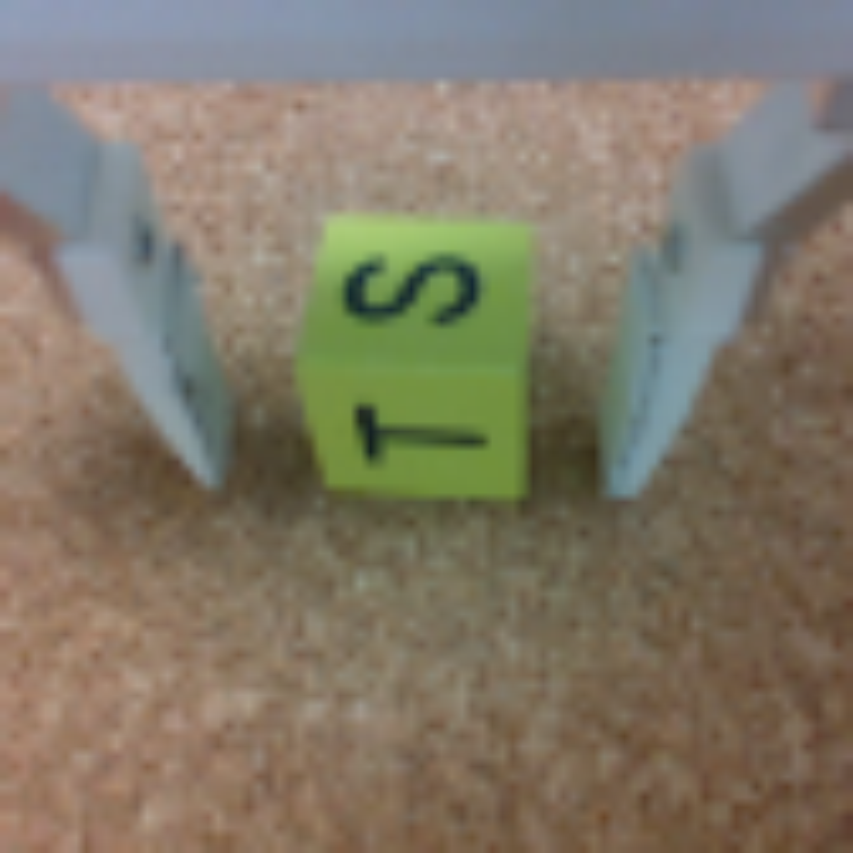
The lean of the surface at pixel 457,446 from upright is 4 deg.
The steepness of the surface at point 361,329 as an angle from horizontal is 10 deg.
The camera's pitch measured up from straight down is 37 deg.
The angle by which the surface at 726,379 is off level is 0 deg.
